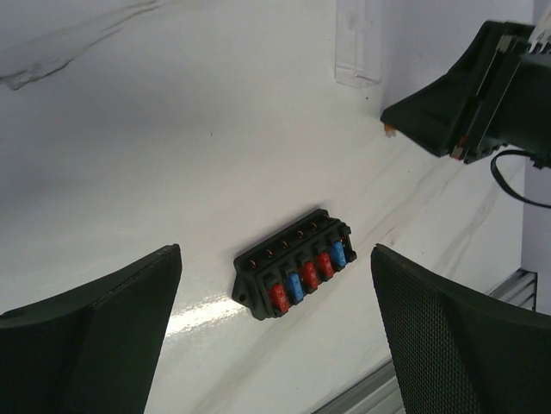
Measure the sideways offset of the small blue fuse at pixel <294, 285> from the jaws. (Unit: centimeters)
right: 1.9 cm
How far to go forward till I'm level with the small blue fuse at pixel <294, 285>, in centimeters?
2.4 cm
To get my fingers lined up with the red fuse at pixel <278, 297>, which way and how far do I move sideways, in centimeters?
right: 0.8 cm
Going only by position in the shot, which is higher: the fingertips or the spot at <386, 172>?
the spot at <386, 172>
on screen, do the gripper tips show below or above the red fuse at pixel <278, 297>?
above
